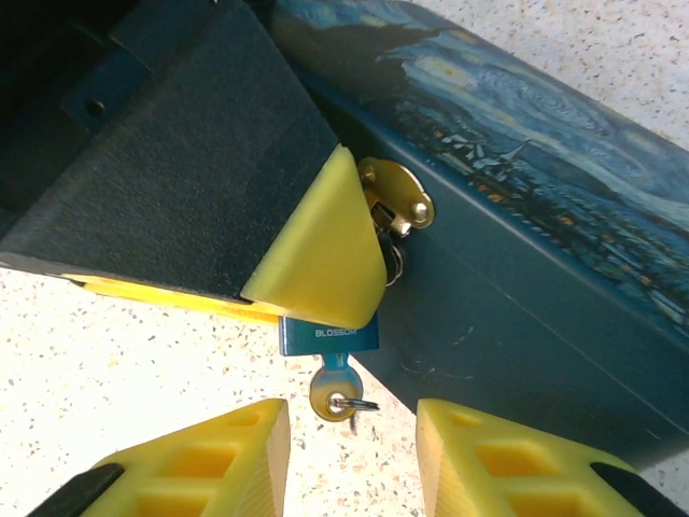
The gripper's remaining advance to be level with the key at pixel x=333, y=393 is 1 cm.
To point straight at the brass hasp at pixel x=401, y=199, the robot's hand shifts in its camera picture up.
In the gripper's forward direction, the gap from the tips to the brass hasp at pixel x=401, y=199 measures 3 cm.
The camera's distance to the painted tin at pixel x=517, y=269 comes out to 9 cm.
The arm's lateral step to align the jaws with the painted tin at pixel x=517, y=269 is 4 cm to the right.
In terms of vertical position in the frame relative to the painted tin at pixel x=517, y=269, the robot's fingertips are further down.
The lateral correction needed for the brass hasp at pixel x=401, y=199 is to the right.
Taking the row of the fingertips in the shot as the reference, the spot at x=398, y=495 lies below it.
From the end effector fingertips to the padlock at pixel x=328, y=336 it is 2 cm.
